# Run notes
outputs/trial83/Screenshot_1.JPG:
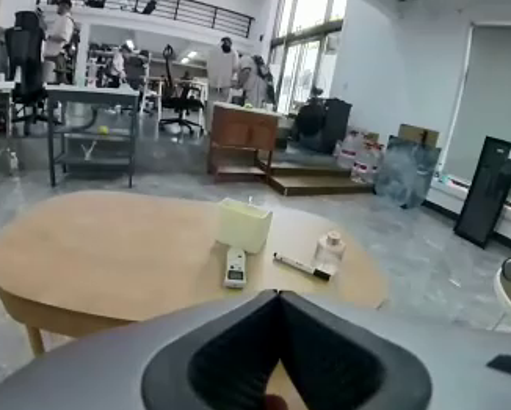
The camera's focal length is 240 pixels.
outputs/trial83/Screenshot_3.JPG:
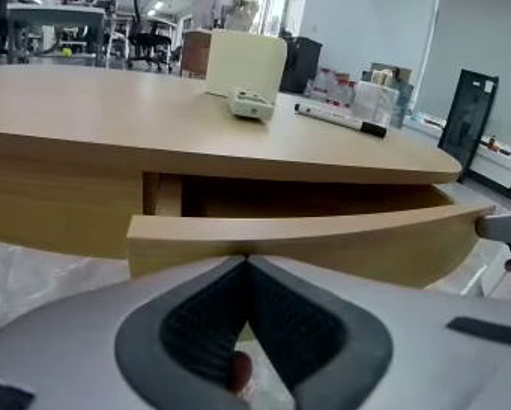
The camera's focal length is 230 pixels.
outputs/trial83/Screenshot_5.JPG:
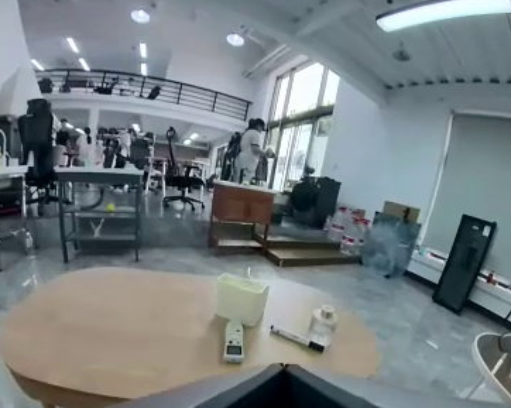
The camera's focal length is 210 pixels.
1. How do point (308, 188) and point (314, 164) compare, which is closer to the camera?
point (308, 188)
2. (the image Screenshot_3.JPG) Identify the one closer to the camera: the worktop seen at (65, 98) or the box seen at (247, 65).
the worktop
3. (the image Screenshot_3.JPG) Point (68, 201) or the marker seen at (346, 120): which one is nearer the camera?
point (68, 201)
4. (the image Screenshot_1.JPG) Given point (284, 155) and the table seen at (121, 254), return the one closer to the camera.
the table seen at (121, 254)
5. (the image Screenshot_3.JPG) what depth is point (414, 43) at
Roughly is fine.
2.1 m
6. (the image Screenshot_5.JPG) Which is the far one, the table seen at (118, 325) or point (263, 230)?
point (263, 230)
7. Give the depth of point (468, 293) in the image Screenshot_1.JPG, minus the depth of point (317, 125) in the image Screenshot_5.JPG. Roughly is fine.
-4.2 m
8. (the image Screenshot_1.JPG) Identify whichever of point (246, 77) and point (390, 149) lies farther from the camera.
point (246, 77)
